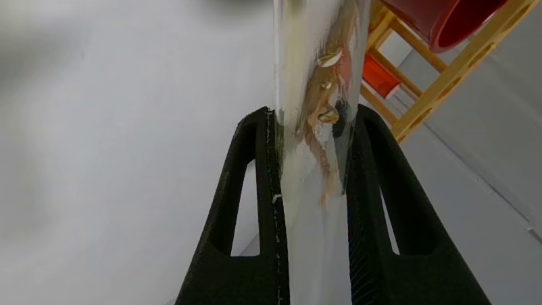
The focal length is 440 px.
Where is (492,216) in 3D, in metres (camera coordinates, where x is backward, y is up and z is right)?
(-0.501, -0.072, 0.252)

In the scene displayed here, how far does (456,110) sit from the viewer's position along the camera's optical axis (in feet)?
1.634

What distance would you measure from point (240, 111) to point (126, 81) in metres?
0.126

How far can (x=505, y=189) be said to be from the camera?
485 millimetres

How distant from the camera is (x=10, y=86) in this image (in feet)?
0.535

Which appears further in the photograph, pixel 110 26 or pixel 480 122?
pixel 480 122

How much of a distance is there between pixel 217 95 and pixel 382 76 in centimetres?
12.8

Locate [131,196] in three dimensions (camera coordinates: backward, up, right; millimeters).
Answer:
(-309, -31, -98)

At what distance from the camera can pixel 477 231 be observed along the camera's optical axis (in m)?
0.514

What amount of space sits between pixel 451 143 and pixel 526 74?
0.354ft

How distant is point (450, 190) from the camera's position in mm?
523

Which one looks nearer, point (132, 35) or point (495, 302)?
point (132, 35)

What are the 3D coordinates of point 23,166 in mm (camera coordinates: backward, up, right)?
(-203, -6, -114)

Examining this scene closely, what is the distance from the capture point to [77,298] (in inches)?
15.35

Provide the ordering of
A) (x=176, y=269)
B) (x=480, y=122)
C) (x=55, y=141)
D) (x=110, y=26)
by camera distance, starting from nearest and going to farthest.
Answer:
(x=110, y=26) < (x=55, y=141) < (x=480, y=122) < (x=176, y=269)

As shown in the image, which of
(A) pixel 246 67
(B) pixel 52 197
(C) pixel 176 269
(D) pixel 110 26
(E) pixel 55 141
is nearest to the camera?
(D) pixel 110 26

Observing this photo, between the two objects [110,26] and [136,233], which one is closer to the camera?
[110,26]

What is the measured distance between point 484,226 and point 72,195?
17.53 inches

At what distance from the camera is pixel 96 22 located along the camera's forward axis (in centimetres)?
16.7

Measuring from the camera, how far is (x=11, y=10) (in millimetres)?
140

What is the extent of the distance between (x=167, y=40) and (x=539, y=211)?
0.443m

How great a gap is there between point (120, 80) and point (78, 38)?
0.038 metres

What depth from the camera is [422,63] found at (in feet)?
1.667
